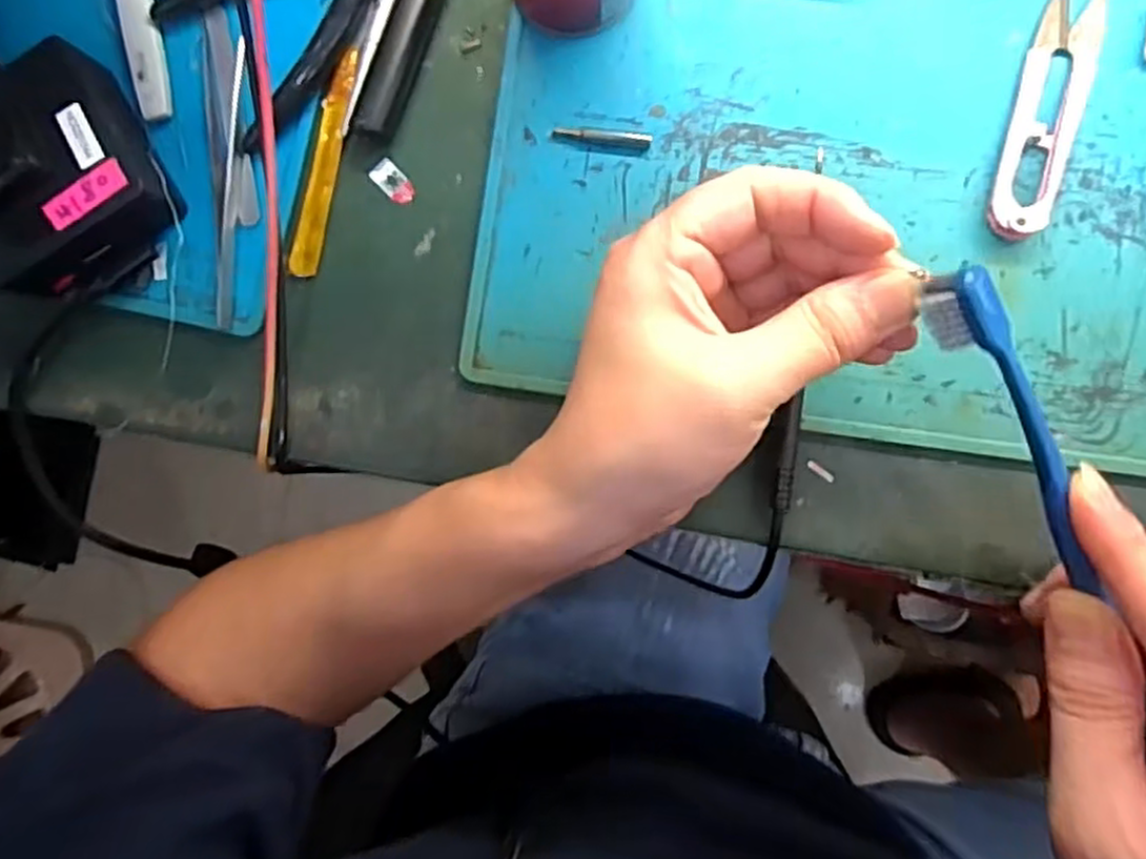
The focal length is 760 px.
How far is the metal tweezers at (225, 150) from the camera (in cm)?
31.2
